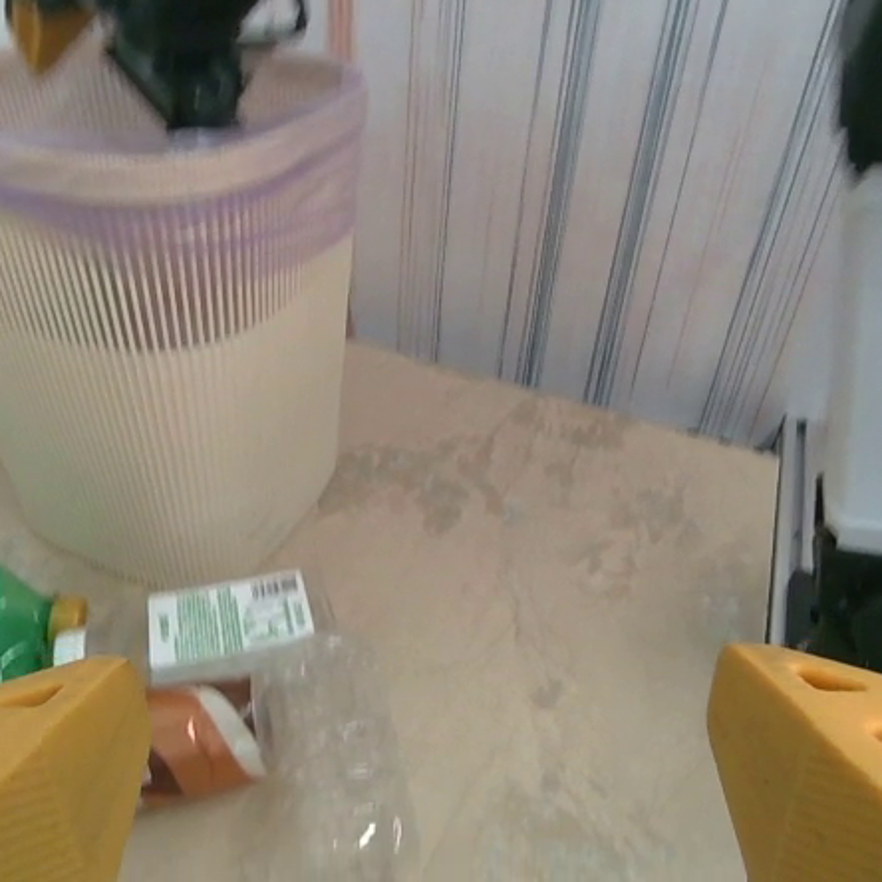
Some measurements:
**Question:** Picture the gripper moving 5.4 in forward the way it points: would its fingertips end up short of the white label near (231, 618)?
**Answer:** yes

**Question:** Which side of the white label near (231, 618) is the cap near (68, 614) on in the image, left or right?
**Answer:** left

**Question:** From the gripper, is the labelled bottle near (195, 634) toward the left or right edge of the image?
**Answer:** left

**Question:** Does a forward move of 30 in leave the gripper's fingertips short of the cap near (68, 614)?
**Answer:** no

